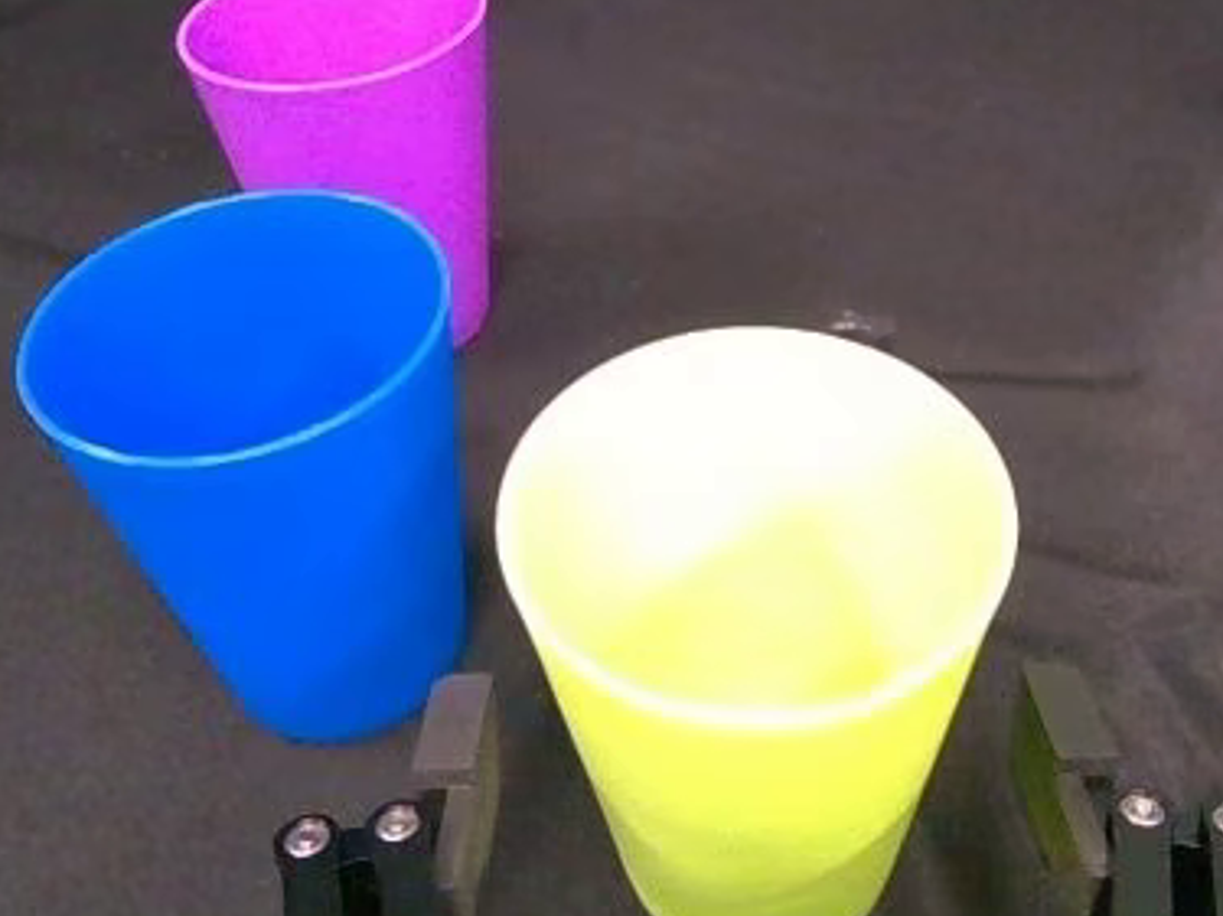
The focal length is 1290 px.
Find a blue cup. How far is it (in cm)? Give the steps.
Location: (239, 369)
Opposite edges: (156, 223), (459, 640)
Apparent span = sqrt((459 - 156)**2 + (640 - 223)**2) = 515 px
Actual span ~ 8.9 cm
Depth = focal length * actual span / apparent span = 1290 * 8.9 / 515 = 22.3 cm
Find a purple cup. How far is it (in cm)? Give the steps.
Location: (353, 118)
Opposite edges: (223, 146), (487, 146)
Apparent span = 487 - 223 = 264 px
Actual span ~ 5.5 cm
Depth = focal length * actual span / apparent span = 1290 * 5.5 / 264 = 26.9 cm
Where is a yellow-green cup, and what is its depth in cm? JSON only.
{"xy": [761, 526], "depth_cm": 19.3}
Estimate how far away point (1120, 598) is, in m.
0.24
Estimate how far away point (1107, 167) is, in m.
0.36
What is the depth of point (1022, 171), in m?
0.36
